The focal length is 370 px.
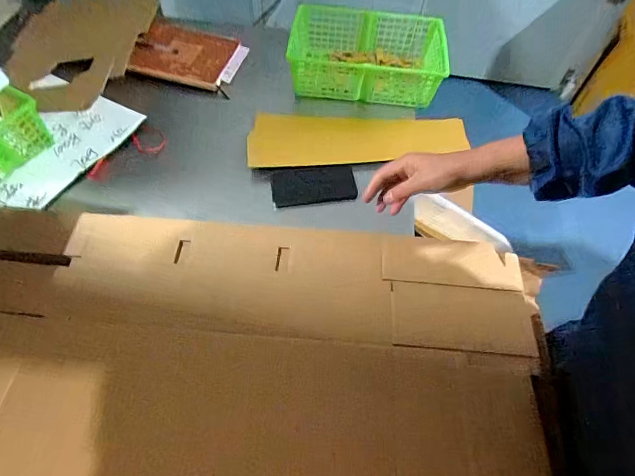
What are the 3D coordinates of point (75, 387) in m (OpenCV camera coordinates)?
(-0.291, 0.180, 0.444)

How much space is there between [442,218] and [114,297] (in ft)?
3.29

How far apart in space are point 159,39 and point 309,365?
0.82 m

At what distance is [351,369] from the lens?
0.47m

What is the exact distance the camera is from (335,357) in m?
0.47

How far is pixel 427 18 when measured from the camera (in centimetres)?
82.5

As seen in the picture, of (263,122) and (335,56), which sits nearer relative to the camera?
(263,122)

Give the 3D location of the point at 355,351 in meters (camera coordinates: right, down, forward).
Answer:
(0.048, 0.145, 0.470)

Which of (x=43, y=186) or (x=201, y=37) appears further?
(x=201, y=37)

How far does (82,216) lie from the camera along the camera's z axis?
54.9cm

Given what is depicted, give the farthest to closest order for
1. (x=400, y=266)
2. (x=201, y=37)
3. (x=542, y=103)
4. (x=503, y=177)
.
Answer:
1. (x=542, y=103)
2. (x=201, y=37)
3. (x=400, y=266)
4. (x=503, y=177)

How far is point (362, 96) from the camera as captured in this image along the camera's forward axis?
818mm

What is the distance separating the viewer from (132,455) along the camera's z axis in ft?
1.40

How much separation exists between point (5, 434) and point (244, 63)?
0.80 metres

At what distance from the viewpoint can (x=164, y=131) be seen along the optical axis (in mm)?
765

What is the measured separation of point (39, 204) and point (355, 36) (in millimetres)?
768

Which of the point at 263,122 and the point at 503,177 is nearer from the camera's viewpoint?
the point at 503,177

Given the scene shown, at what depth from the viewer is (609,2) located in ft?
4.96

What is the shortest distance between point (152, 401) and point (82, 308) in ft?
0.52

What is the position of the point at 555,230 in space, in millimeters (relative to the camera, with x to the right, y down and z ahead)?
(774, -23, 1201)

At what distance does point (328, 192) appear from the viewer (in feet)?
2.26

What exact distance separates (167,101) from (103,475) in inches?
27.74

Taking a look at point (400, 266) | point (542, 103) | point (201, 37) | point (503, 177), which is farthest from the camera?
point (542, 103)
